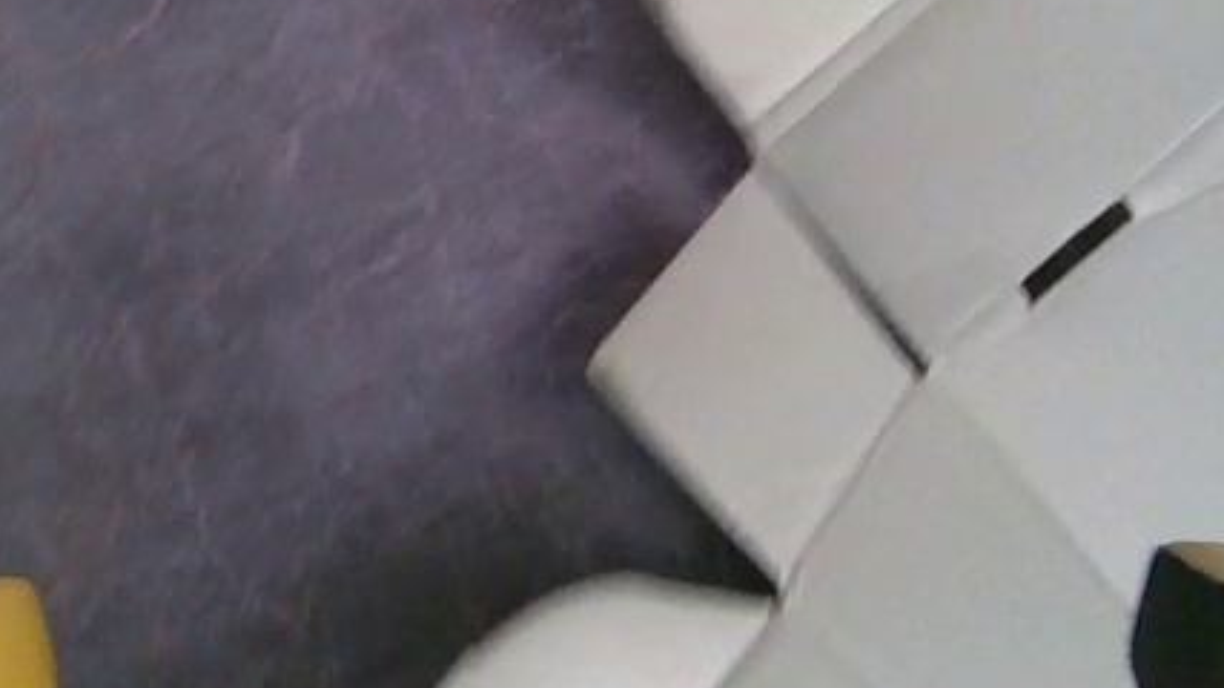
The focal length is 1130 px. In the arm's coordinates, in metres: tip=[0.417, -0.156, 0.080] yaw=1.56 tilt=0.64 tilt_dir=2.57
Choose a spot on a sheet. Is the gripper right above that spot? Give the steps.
Sheet: at (1102, 70)
Spot straight below the gripper: (417, 477)
Offset right in the image ≈ 0.092 m
Offset up in the image ≈ 0.056 m
Image right, in the arm's axes = (cos(yaw), sin(yaw)) = (cos(1.56), sin(1.56)) = (0.011, 1.000)
Image up, in the arm's axes = (-sin(yaw), cos(yaw)) = (-1.000, 0.011)
Move = offset right · image right + offset up · image up = 0.092 · (0.011, 1.000) + 0.056 · (-1.000, 0.011) = (-0.055, 0.093) m
Target = tip + move = (0.417, -0.156) + (-0.055, 0.093) = (0.362, -0.063) m
Length of the move = √((-0.055)² + 0.093²) = 0.108 m
Lined up (within 0.02 m)? 0.108 ≥ 0.02, so no
